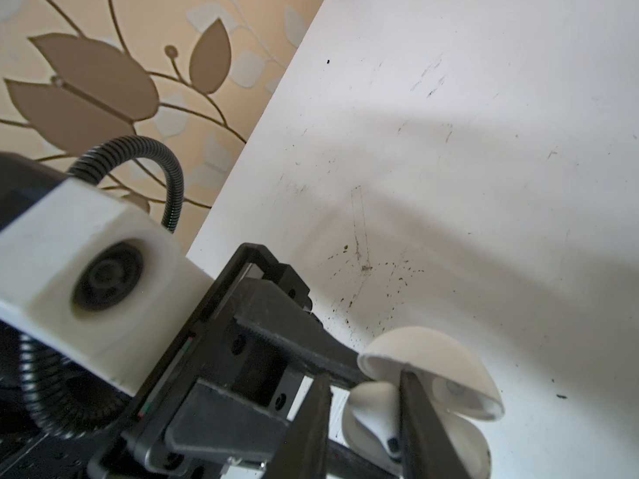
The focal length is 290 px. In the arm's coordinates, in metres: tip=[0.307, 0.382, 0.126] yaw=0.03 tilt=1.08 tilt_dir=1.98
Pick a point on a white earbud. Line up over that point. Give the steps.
White earbud: pixel (369, 418)
Going straight down, the gripper lands at: (468, 390)
Error right in the image ~ 0.002 m
Error up in the image ~ -0.007 m
Image right, in the arm's axes = (cos(yaw), sin(yaw)) = (cos(0.03), sin(0.03)) = (1.000, 0.030)
Image up, in the arm's axes = (-sin(yaw), cos(yaw)) = (-0.030, 1.000)
Move = error right * image right + error up * image up = 0.002 * (1.000, 0.030) + (-0.007) * (-0.030, 1.000) = (0.002, -0.007) m
Goal = tip + move = (0.307, 0.382) + (0.002, -0.007) = (0.309, 0.375) m
Distance to move = sqrt(0.002**2 + (-0.007)**2) = 0.007 m
Lined up to begin with (within 0.02 m)? 0.007 < 0.02, so yes
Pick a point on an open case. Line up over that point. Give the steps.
Open case: pixel (473, 450)
Going straight down, the gripper lands at: (468, 390)
Error right in the image ~ 0.027 m
Error up in the image ~ -0.015 m
Image right, in the arm's axes = (cos(yaw), sin(yaw)) = (cos(0.03), sin(0.03)) = (1.000, 0.030)
Image up, in the arm's axes = (-sin(yaw), cos(yaw)) = (-0.030, 1.000)
Move = error right * image right + error up * image up = 0.027 * (1.000, 0.030) + (-0.015) * (-0.030, 1.000) = (0.027, -0.014) m
Goal = tip + move = (0.307, 0.382) + (0.027, -0.014) = (0.334, 0.368) m
Distance to move = sqrt(0.027**2 + (-0.014)**2) = 0.030 m
Lined up to begin with (within 0.02 m)? 0.030 >= 0.02, so no
